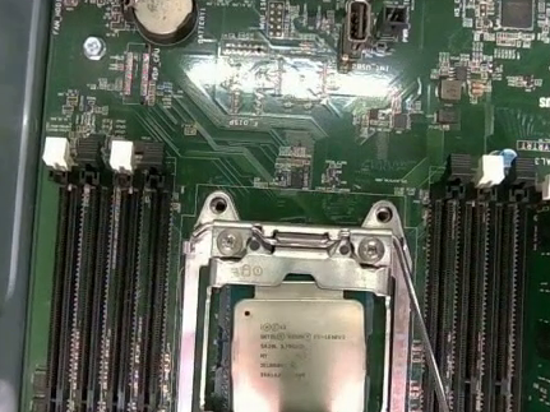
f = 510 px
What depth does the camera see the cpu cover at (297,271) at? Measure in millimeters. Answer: 163 mm
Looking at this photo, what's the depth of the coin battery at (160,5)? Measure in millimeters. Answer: 172 mm
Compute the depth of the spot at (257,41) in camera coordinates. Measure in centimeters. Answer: 17.8 cm
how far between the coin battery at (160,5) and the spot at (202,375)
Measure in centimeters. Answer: 12.4 cm
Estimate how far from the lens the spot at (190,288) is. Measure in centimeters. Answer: 16.7 cm
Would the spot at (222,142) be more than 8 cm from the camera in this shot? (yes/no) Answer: yes
